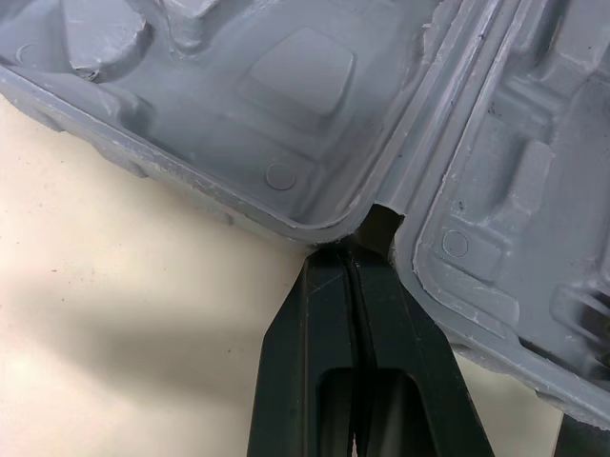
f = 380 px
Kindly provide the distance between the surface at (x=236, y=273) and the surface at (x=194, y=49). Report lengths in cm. Roughly 6.4cm in a straight line.
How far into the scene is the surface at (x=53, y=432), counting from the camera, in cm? 8.3cm from the camera.
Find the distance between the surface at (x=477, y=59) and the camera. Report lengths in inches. I'd estimate 4.1in.
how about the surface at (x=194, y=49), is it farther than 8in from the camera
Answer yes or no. no
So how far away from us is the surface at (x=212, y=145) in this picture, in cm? It's 9.9cm away.
